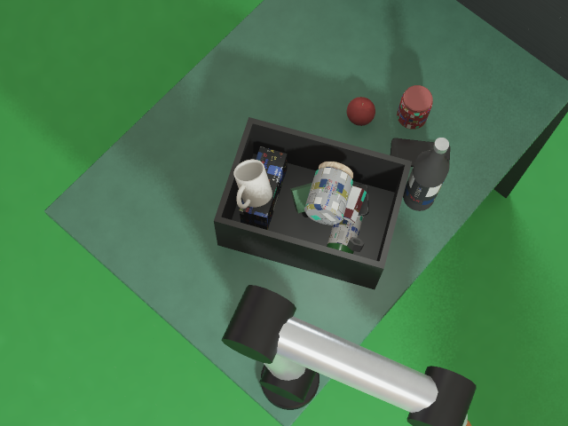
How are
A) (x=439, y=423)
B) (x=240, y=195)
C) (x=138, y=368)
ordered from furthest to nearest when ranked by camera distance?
(x=138, y=368) → (x=240, y=195) → (x=439, y=423)

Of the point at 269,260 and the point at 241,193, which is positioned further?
the point at 269,260

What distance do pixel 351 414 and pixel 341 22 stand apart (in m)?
1.174

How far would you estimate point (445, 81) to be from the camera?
2.242 metres

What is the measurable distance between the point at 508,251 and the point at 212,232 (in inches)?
47.31

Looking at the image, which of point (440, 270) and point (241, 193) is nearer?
point (241, 193)

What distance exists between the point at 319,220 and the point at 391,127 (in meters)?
0.381

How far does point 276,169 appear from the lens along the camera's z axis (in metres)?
2.045

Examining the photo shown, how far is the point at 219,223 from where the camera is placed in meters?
1.924

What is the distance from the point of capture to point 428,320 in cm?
280.2

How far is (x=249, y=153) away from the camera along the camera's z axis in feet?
6.864

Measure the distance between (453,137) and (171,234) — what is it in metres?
0.728

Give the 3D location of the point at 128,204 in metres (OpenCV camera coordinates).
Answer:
(-0.370, -0.020, 2.112)

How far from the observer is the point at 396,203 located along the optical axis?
6.377ft

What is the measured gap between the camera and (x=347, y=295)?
2.046 m

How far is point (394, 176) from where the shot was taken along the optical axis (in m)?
2.047

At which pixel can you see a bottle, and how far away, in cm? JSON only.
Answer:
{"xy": [427, 177], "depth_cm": 193.9}

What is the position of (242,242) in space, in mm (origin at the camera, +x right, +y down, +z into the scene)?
(-93, 67, 2007)
